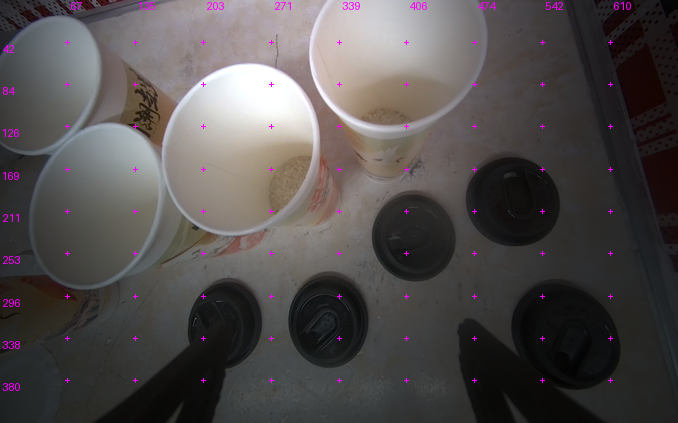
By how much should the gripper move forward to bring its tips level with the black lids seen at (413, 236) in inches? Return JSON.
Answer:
{"value_in": 6.1}
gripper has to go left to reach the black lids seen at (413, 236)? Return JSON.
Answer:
{"value": false}
